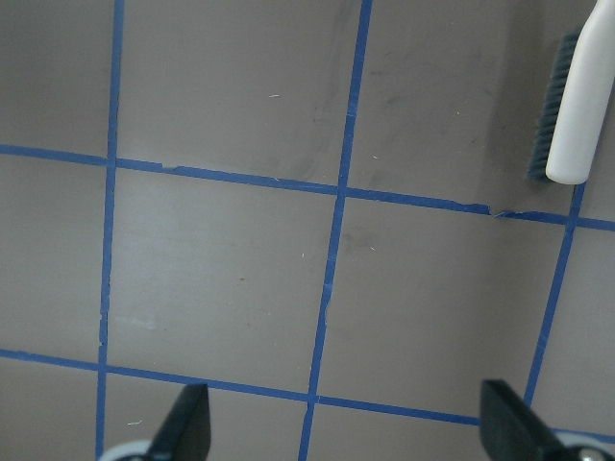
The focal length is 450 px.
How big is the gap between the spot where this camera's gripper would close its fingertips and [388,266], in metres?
0.321

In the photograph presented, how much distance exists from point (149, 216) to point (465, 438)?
0.431 metres

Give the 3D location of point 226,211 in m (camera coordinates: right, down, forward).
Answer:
(-0.087, -0.022, 0.472)

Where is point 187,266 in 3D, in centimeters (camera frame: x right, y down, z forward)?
(-13.2, 3.7, 48.6)

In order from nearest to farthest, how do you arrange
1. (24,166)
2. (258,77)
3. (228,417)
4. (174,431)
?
(174,431) → (258,77) → (24,166) → (228,417)

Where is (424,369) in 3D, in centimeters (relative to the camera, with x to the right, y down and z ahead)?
(12.8, 15.2, 49.3)

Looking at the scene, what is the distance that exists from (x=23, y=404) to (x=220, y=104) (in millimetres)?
429

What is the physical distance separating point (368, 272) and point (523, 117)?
21.7cm

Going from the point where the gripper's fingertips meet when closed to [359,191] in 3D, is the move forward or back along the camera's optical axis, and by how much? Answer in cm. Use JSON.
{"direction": "forward", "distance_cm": 29.9}

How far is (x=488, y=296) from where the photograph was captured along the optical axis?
0.473 m

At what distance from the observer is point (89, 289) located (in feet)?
1.636

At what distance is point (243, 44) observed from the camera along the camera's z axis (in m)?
0.440

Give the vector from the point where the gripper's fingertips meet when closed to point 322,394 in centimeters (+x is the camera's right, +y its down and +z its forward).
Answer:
(0.3, 12.6, 34.5)

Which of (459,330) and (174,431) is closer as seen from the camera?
(174,431)

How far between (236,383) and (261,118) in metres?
0.296

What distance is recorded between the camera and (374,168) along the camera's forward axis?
454 millimetres

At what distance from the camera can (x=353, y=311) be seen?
1.590ft

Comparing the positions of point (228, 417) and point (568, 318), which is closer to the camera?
point (568, 318)

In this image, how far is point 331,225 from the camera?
468mm

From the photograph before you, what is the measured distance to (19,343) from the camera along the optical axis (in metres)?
0.517

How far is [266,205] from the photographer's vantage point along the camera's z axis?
46.8 cm

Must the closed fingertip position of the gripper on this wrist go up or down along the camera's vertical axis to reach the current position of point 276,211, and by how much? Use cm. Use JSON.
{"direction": "up", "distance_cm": 7.9}

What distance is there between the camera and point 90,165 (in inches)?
18.57

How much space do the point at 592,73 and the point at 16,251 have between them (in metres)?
0.592

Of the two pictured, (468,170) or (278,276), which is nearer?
(468,170)

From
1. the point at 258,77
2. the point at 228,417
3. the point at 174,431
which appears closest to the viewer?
the point at 174,431

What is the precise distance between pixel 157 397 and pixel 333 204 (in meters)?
0.305
